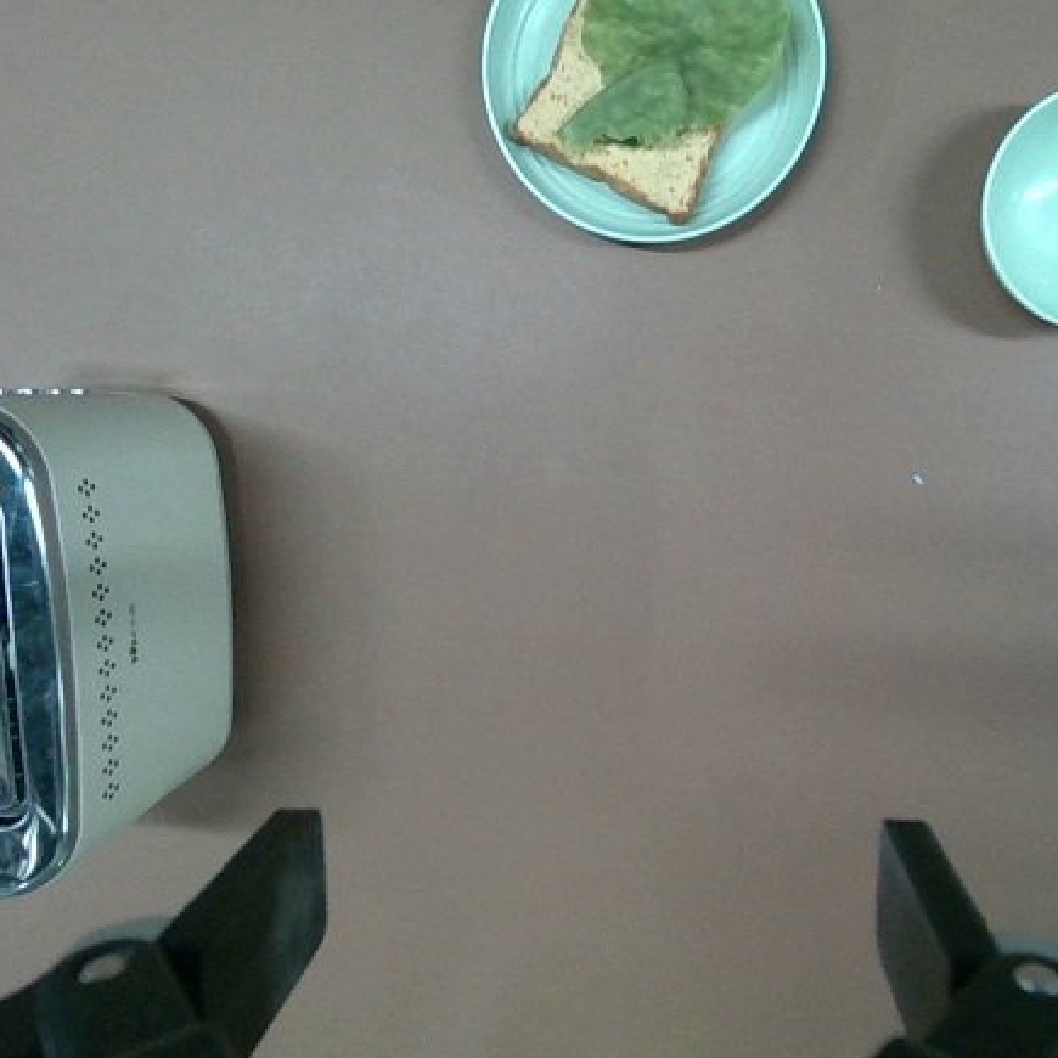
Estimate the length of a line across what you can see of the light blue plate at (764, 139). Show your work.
Actual span ≈ 19.9 cm
Opposite edges: (482, 81), (825, 81)
Apparent span = 825 − 482 = 343 px
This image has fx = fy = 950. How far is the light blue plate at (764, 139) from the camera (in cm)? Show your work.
Depth = focal length × actual span / apparent span = 950 × 19.9 / 343 = 55.1 cm
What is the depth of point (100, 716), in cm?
47.7
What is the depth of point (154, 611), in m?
0.519
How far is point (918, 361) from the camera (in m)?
0.575
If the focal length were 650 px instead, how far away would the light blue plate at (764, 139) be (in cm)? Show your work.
Depth = focal length × actual span / apparent span = 650 × 19.9 / 343 = 37.7 cm
